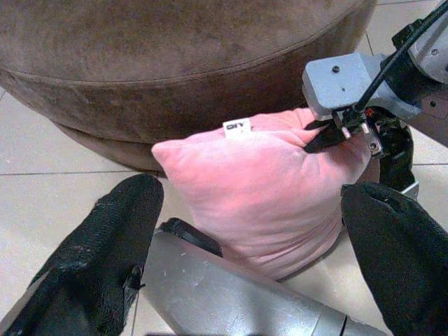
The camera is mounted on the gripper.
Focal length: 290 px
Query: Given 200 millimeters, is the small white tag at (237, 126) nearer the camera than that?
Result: No.
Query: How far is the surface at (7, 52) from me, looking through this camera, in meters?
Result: 0.367 meters.
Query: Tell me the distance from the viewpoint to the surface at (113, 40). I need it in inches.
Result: 12.8 inches.
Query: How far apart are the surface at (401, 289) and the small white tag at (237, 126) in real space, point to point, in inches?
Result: 10.5 inches.
